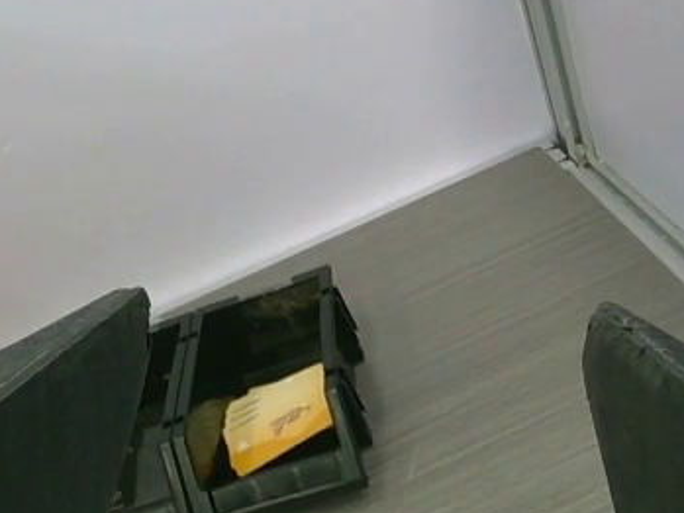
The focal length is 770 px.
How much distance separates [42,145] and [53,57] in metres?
0.088

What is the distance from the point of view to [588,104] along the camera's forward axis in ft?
2.353

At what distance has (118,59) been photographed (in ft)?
2.301

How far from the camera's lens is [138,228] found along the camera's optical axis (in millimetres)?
794

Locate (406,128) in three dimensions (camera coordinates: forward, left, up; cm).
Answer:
(79.1, -6.7, 13.3)

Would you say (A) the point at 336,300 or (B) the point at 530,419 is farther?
(A) the point at 336,300

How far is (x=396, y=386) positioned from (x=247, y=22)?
35.9cm

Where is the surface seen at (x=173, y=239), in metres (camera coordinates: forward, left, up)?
(0.809, 0.175, 0.018)

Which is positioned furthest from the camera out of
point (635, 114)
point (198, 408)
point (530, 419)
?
point (635, 114)

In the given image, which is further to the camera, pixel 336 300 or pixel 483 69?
pixel 483 69

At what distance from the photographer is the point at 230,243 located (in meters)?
0.824

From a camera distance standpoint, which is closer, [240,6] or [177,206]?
[240,6]

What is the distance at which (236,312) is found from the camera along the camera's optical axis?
0.632 m

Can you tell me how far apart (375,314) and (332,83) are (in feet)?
0.777

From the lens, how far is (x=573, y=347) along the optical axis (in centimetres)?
55.6

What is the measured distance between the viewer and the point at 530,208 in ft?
2.314

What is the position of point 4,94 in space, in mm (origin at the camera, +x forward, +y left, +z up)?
(699, 305, 147)

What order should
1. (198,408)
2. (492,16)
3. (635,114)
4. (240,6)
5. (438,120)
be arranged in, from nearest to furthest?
(198,408)
(635,114)
(240,6)
(492,16)
(438,120)

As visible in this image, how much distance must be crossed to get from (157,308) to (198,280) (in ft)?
0.178

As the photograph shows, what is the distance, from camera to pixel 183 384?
1.883 feet

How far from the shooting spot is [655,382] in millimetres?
111

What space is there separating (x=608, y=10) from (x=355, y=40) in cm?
24.5

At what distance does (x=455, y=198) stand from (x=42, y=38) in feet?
1.349
